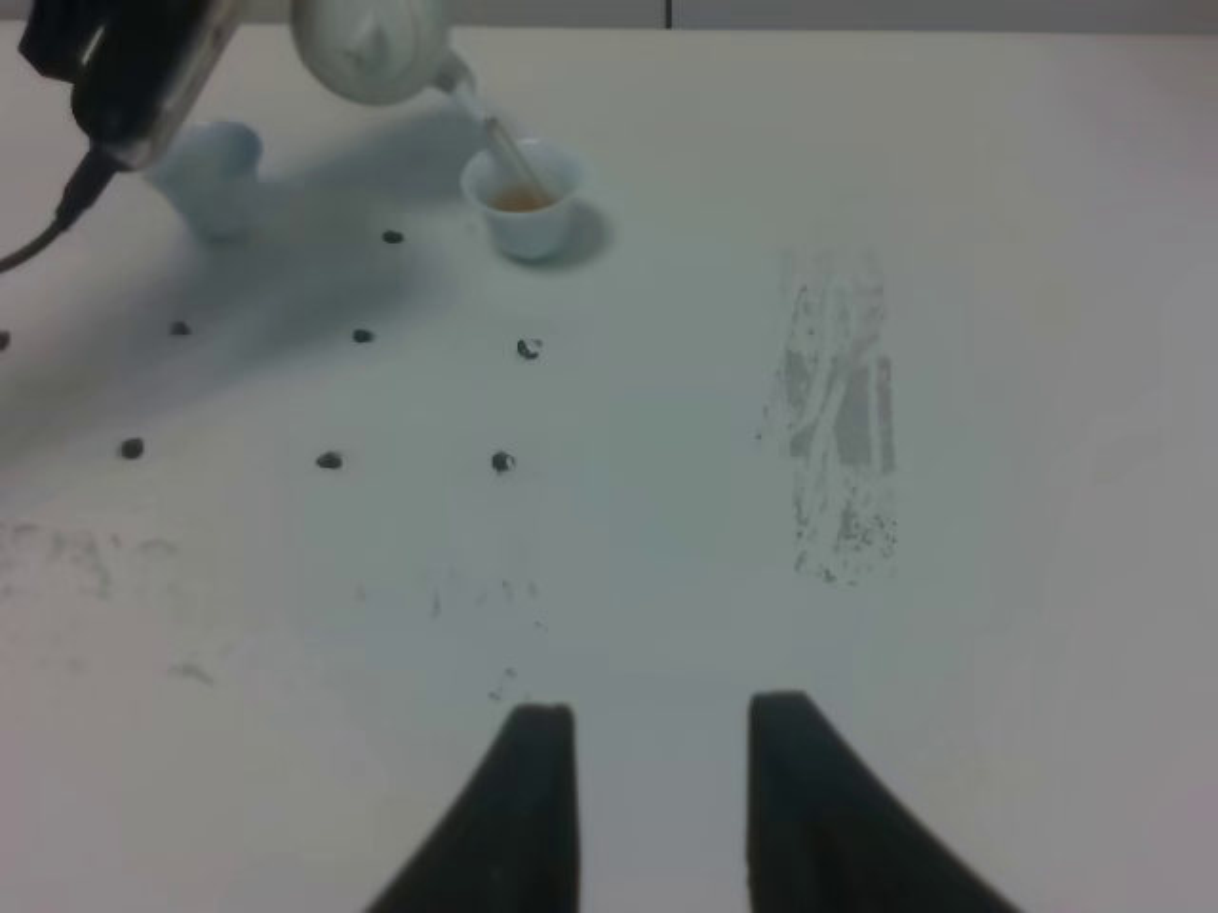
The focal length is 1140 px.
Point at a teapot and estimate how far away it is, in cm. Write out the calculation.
Pixel: (372, 48)
Opposite edges: (299, 53), (450, 53)
Size in pixels = 450 - 299 = 151 px
Actual size ≈ 6.5 cm
Distance = focal length · actual size / size in pixels = 1140 · 6.5 / 151 = 49.1 cm
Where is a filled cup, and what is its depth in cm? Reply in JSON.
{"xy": [516, 200], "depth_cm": 55.5}
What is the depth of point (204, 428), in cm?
50.5
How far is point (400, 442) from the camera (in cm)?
49.4
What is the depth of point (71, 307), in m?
0.562
